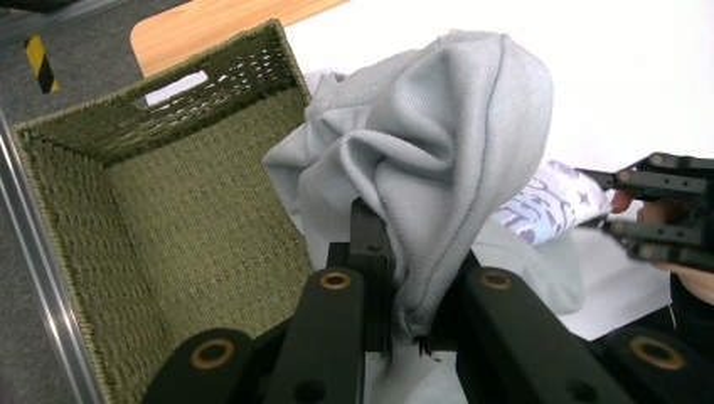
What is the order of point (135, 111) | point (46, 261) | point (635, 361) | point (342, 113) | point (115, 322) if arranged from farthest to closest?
point (46, 261) > point (135, 111) > point (115, 322) > point (342, 113) > point (635, 361)

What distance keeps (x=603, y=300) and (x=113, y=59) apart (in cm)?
138.0

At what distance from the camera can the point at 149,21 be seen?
47.7cm

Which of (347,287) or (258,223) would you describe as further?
(258,223)

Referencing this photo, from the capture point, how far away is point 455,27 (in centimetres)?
45.6

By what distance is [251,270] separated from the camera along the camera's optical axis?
0.422 m

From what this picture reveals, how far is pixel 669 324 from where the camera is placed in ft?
1.390

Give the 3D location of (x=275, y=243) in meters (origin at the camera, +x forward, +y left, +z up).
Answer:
(0.425, 0.095, -0.047)

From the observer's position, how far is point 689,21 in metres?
0.460

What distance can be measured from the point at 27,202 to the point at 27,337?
40.3 cm

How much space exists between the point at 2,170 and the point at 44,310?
448 mm

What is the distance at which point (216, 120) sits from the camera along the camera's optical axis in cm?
43.7

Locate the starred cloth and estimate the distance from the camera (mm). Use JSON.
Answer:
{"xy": [546, 197], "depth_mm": 239}

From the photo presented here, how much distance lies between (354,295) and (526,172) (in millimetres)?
52

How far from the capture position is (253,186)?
0.431m

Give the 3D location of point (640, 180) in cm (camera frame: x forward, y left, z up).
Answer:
(24.9, -19.5, 1.5)

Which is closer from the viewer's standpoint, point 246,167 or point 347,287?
point 347,287

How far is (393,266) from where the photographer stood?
0.287 ft
